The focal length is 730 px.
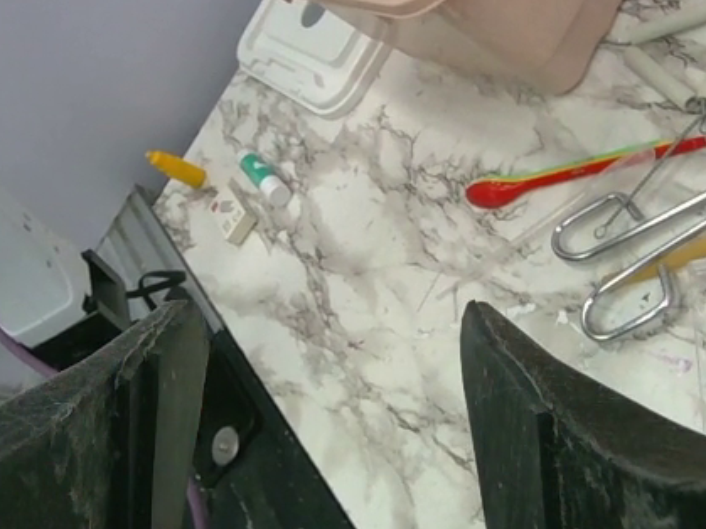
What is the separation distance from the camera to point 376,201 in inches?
20.78

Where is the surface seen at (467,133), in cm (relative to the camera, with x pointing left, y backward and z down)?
(-7.7, -48.5, -8.8)

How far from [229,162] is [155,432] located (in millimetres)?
601

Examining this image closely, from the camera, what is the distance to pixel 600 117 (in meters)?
0.414

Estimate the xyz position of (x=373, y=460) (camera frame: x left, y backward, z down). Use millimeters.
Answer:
(-12, -453, 119)

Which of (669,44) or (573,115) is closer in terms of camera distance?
(669,44)

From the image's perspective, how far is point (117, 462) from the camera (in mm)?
96

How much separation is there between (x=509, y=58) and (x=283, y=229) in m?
0.264

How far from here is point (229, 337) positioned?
601 mm

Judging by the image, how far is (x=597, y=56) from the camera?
1.404ft

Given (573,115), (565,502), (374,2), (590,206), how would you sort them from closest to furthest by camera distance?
(565,502) → (374,2) → (590,206) → (573,115)

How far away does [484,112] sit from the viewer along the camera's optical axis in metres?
0.479

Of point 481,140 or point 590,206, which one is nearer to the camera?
point 590,206

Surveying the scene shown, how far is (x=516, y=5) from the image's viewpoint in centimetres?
36.3

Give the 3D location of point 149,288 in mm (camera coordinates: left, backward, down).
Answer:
(168, -607, 20)

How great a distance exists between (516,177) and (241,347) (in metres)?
0.265

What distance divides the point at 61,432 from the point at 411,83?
0.490m

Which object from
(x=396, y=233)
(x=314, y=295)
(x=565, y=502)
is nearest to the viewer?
(x=565, y=502)

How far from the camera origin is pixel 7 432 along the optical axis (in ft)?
0.273

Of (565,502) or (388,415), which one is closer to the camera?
(565,502)

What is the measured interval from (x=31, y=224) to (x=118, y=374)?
0.400 meters

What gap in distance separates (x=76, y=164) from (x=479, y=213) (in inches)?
19.41

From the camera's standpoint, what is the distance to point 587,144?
1.358 feet
